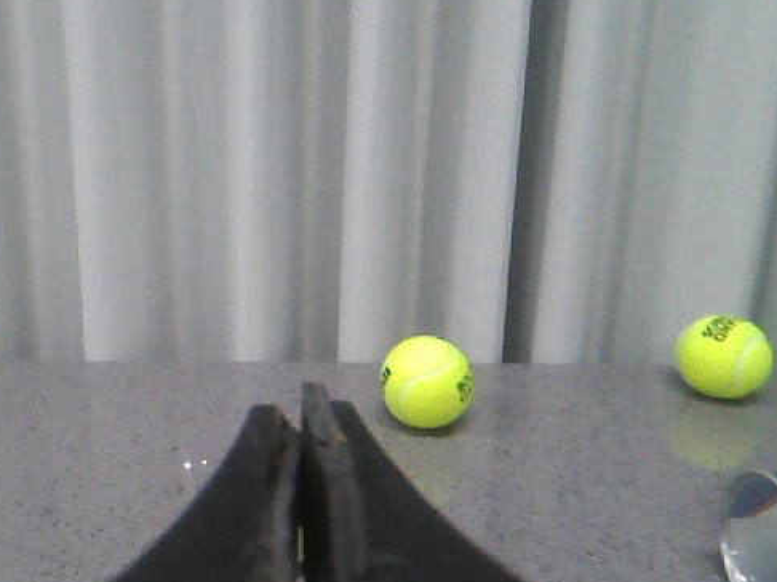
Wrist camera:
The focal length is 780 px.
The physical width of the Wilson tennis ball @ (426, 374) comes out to 66 mm.
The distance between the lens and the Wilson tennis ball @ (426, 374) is 553 mm.
